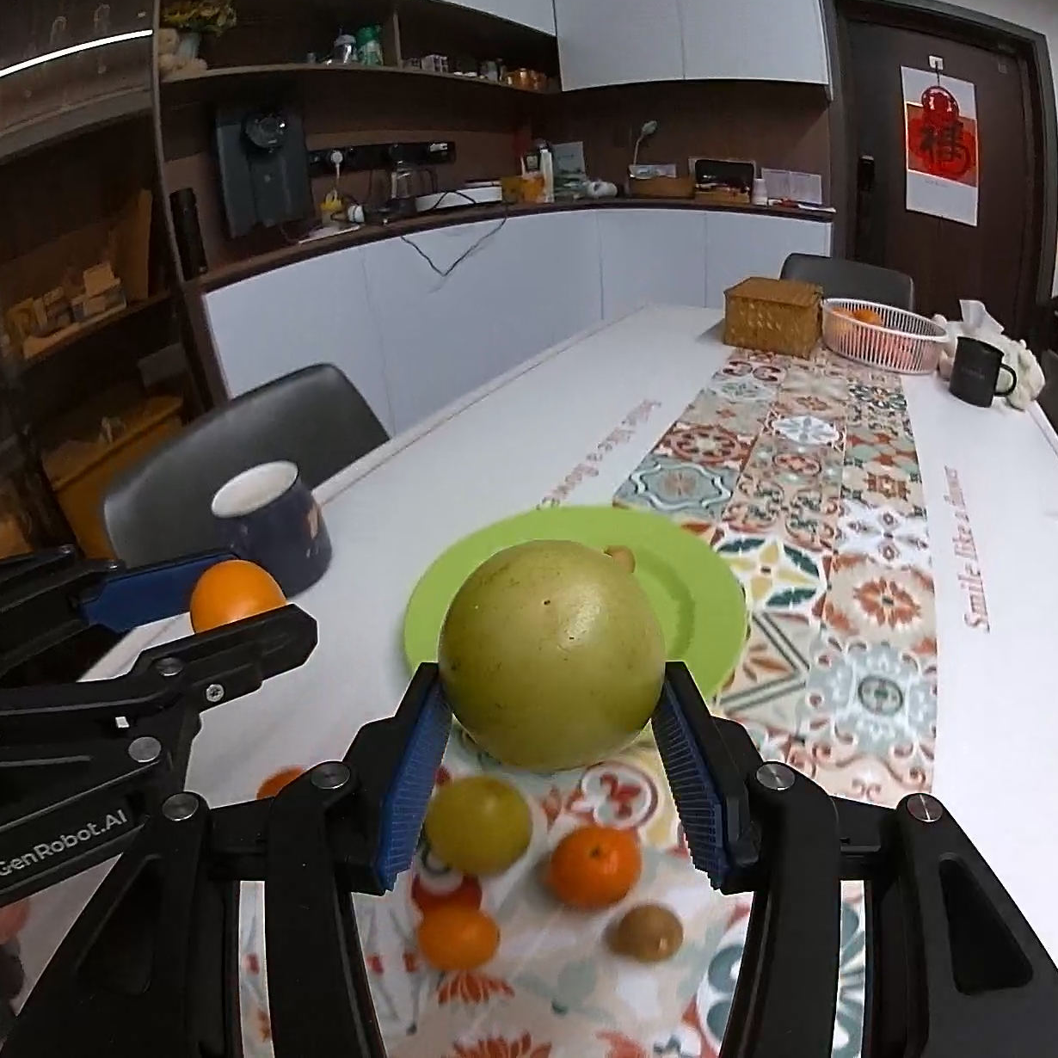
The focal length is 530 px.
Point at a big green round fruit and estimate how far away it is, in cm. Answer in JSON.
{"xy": [550, 640], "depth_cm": 8.9}
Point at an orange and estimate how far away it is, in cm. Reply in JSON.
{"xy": [593, 865], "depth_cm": 18.9}
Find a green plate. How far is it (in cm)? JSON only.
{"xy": [694, 590], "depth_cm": 34.8}
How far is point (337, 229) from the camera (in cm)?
119.3
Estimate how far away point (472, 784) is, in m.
0.21
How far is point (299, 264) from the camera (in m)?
0.90
